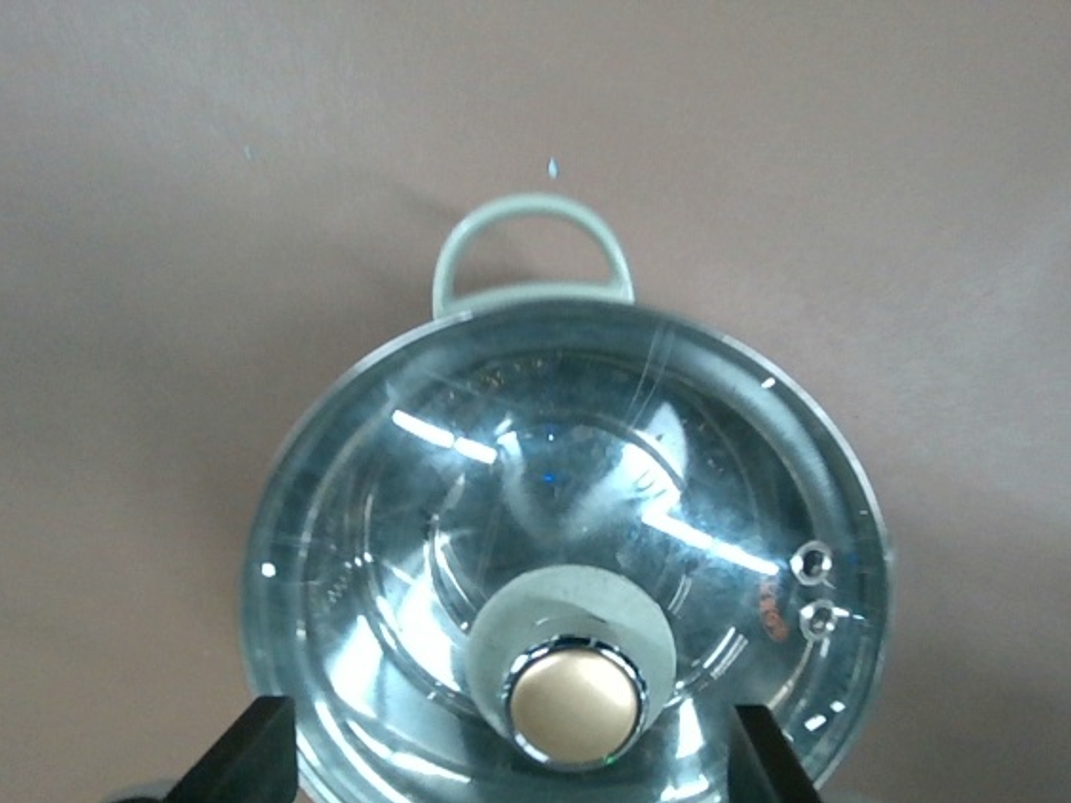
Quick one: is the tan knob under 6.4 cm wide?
Yes.
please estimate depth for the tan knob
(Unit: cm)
21.7
